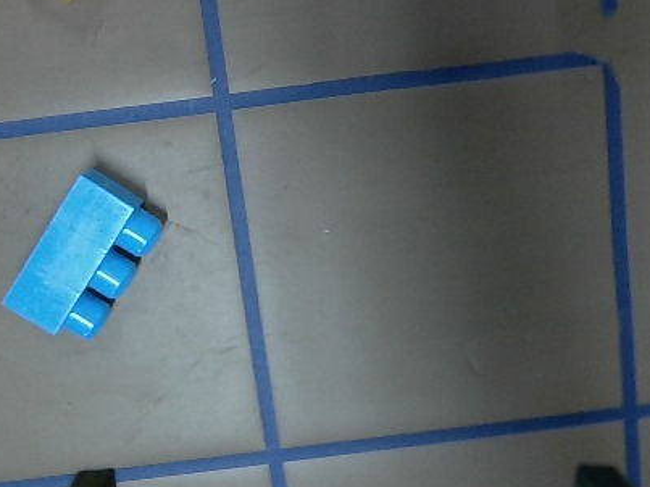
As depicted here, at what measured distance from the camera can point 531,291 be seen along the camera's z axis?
0.49 metres

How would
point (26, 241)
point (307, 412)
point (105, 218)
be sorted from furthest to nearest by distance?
point (307, 412)
point (26, 241)
point (105, 218)

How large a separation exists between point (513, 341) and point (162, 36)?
11.62 inches

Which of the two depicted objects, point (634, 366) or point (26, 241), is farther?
point (634, 366)

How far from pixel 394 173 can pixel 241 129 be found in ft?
0.33

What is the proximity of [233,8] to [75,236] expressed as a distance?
0.540 feet

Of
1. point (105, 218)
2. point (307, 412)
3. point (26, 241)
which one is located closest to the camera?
point (105, 218)

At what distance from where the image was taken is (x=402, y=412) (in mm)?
504

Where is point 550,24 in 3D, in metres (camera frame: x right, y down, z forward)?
(0.136, -0.132, 0.453)

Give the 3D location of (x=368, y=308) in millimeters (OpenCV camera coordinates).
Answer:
(28, 42, 487)

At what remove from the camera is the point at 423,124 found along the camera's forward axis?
462 millimetres

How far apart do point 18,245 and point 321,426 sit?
0.23 metres

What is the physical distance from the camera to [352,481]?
1.682 ft

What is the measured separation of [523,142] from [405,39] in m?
0.10

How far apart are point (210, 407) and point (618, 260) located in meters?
0.28

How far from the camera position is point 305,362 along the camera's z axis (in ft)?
1.61

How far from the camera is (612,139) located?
1.545 feet

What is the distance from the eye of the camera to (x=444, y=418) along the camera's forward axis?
50.6 centimetres

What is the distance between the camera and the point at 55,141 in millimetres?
452

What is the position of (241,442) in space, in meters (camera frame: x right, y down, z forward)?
(-0.056, 0.132, 0.502)

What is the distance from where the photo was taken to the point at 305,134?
1.507ft
